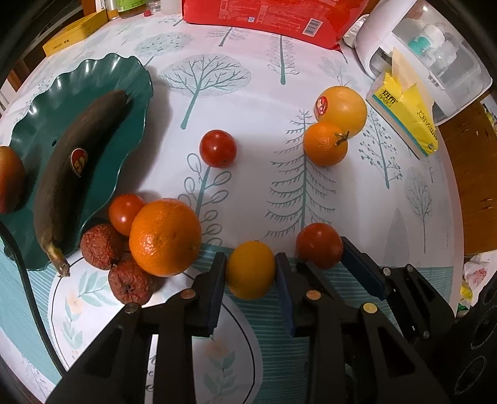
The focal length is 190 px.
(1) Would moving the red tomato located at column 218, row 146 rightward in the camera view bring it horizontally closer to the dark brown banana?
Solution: no
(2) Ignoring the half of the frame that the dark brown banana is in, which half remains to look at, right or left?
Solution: right
